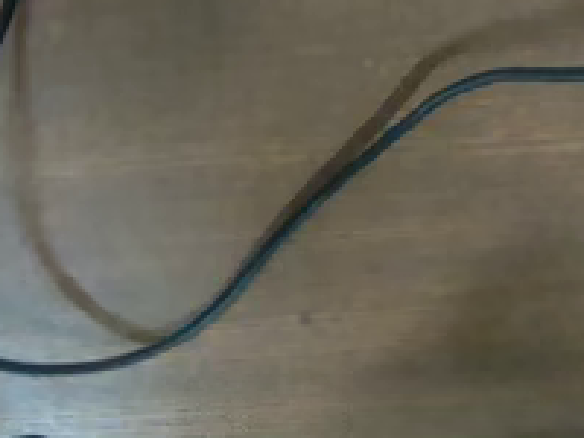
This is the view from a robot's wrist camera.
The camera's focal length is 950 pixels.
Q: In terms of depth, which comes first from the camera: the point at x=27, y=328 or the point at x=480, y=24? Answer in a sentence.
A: The point at x=480, y=24 is the nearer one.
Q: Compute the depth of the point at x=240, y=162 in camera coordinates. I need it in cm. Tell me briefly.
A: Roughly 37.3 centimetres.
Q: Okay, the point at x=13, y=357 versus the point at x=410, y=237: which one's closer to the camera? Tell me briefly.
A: Looks like the point at x=410, y=237.
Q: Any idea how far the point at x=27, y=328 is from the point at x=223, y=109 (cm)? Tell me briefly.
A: 11.8 centimetres
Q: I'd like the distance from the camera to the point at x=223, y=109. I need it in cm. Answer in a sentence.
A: It's 37.5 centimetres away.
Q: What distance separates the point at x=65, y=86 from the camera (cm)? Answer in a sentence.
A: The camera is 39.9 centimetres from the point at x=65, y=86.
